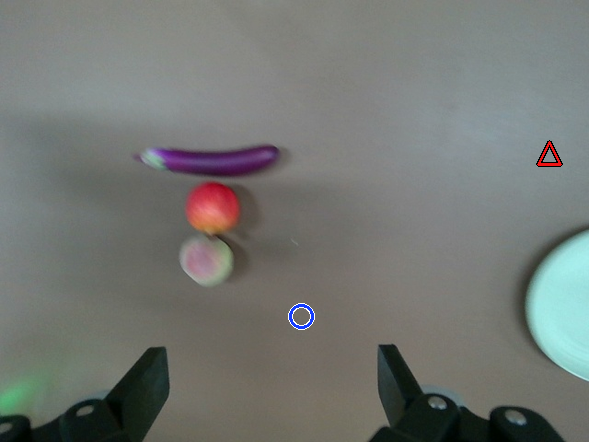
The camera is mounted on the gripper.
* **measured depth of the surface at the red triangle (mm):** 467
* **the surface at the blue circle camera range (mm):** 589
